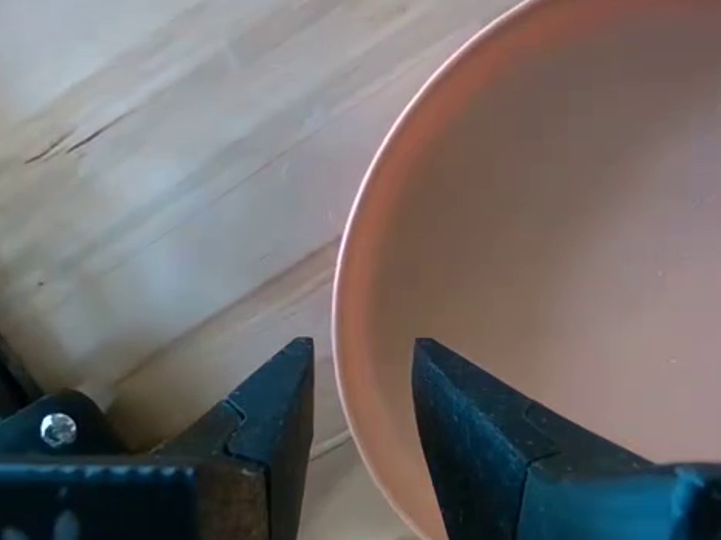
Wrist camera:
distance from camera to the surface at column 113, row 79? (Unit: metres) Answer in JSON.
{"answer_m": 0.140}
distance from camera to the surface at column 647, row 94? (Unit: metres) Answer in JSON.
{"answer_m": 0.151}
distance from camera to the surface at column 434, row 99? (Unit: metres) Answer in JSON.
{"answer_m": 0.138}
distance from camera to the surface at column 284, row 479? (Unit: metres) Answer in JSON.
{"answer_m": 0.066}
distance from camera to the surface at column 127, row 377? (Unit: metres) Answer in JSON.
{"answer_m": 0.156}
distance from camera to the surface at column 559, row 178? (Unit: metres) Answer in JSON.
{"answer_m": 0.153}
